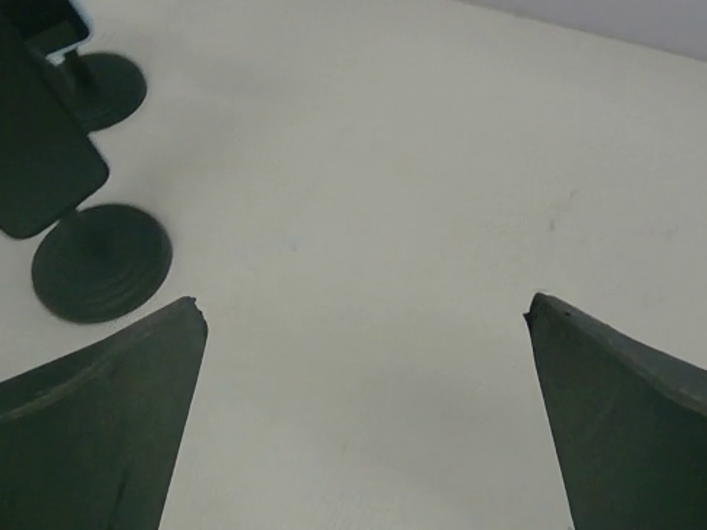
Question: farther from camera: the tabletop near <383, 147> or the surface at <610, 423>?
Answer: The tabletop near <383, 147>

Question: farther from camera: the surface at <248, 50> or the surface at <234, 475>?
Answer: The surface at <248, 50>

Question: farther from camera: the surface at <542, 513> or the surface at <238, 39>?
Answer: The surface at <238, 39>

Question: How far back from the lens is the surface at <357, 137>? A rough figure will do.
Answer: Around 552 mm

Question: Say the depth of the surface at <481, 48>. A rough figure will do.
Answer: Around 618 mm

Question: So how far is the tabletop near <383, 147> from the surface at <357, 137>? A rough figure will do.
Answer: Around 29 mm

